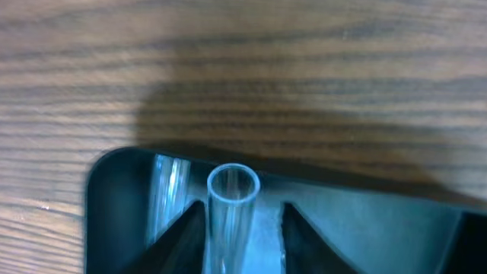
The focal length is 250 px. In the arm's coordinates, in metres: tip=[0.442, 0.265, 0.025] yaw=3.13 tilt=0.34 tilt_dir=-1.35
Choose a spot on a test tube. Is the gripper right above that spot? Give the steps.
Test tube: pixel (233, 189)
Going straight down, the gripper lands at: (249, 185)
Gap right in the image ≈ -0.009 m
Gap up in the image ≈ -0.002 m
Image right, in the arm's axes = (cos(yaw), sin(yaw)) = (cos(3.13), sin(3.13)) = (-1.000, 0.012)
Image up, in the arm's axes = (-sin(yaw), cos(yaw)) = (-0.012, -1.000)
Move = gap right · image right + gap up · image up = -0.009 · (-1.000, 0.012) + (-0.002) · (-0.012, -1.000) = (0.009, 0.002) m
Goal = tip + move = (0.442, 0.265) + (0.009, 0.002) = (0.451, 0.267) m
Length of the move = √(0.009² + 0.002²) = 0.009 m
Lined up (within 0.02 m)? 0.009 < 0.02, so yes
